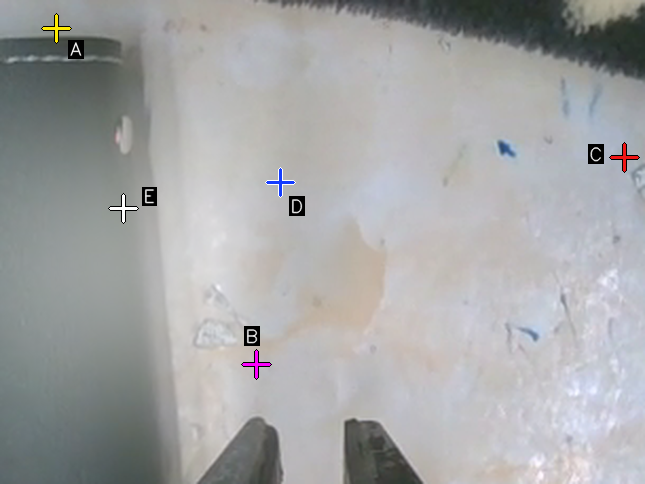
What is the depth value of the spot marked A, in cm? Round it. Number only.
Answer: 17
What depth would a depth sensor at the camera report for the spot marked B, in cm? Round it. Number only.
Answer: 17
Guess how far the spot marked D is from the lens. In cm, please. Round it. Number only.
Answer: 17
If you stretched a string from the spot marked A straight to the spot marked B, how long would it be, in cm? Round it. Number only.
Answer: 7
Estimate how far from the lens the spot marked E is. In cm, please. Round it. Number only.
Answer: 16
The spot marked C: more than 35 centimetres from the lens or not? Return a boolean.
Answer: false
